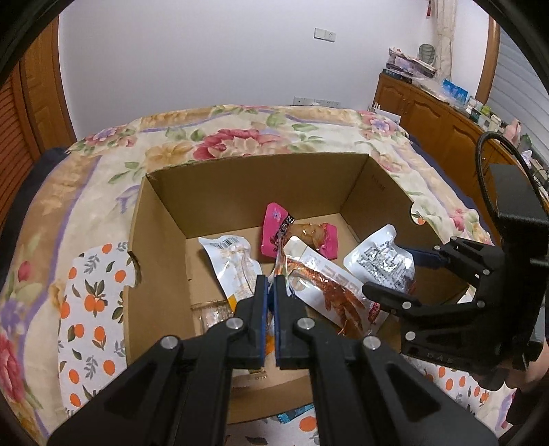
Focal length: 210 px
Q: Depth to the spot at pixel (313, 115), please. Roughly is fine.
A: 723 millimetres
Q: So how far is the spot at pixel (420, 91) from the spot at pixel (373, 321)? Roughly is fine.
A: 1644 millimetres
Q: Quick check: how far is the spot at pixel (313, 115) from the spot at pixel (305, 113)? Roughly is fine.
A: 31 millimetres
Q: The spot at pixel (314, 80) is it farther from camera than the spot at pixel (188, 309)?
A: Yep
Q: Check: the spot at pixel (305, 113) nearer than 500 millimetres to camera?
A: Nope
